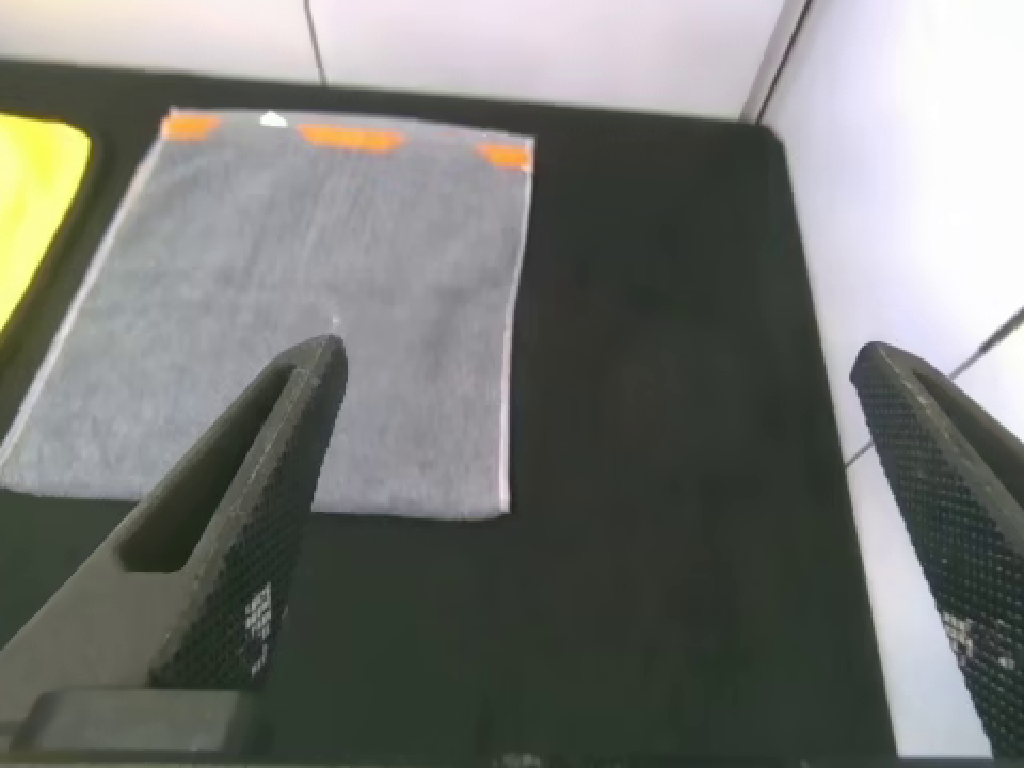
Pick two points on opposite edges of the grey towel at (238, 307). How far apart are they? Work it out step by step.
Actual size ≈ 32.5 cm
Endpoints: (75, 296), (513, 328)
Size in the image = √((513 − 75)² + (328 − 296)²) = 439 px
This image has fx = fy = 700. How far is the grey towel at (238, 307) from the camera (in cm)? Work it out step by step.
Distance = focal length × actual size ÷ size in the image = 700 × 32.5 ÷ 439 = 51.8 cm
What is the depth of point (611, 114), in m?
0.658
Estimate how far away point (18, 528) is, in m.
0.425
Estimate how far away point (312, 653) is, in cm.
40.2
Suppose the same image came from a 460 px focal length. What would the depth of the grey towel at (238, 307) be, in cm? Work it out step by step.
Distance = focal length × actual size ÷ size in the image = 460 × 32.5 ÷ 439 = 34.1 cm
